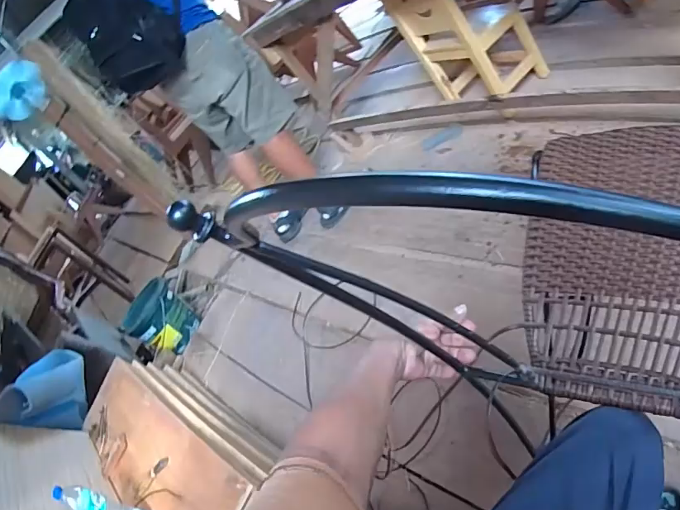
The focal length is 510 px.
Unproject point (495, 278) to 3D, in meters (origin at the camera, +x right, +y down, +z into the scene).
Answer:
(0.407, 0.060, 1.289)

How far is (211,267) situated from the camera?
250.9 centimetres

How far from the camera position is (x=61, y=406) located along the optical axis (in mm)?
1560

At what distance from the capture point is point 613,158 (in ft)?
2.081

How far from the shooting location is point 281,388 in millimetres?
1544

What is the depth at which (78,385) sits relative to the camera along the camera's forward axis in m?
1.609

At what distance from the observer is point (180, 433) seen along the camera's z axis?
3.854ft

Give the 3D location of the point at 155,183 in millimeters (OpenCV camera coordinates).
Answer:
(-1131, -448, 2924)

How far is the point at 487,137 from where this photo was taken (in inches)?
65.23

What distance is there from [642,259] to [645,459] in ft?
0.786

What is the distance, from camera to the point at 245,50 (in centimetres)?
156.9

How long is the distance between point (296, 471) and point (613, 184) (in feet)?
1.784

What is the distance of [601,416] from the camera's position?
460 millimetres

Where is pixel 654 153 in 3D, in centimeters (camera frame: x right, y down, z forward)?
(42.2, -15.6, 59.6)
